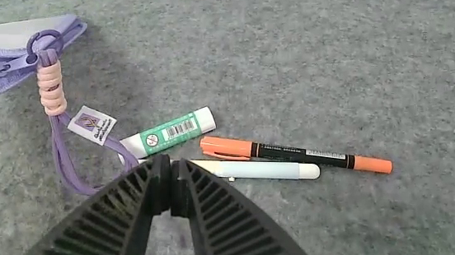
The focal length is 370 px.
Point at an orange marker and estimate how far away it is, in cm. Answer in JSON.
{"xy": [224, 148], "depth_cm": 27.8}
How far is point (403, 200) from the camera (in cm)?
24.7
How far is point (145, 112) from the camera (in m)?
0.331
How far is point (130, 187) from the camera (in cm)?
11.0
